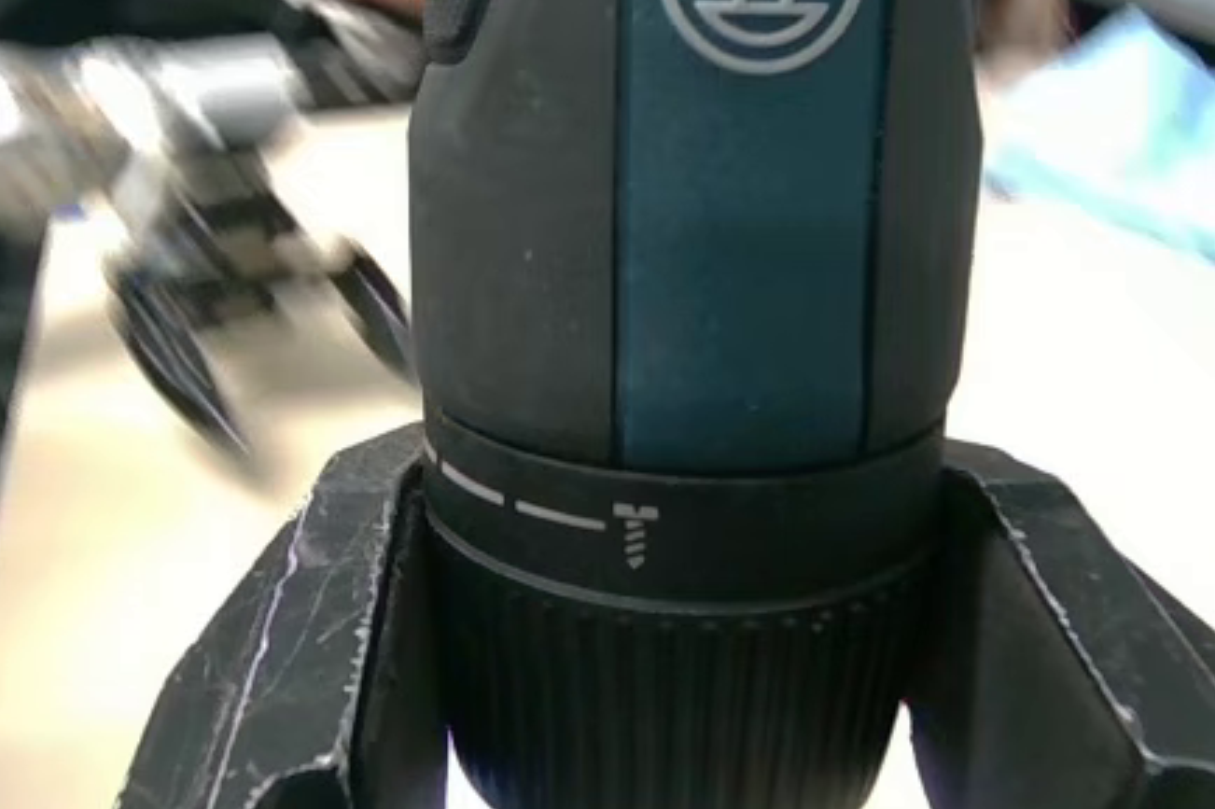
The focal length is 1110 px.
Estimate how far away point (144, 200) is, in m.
0.38
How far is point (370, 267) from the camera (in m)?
0.43
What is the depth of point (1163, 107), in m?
0.66
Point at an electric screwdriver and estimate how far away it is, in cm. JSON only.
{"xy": [695, 135], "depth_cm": 6.3}
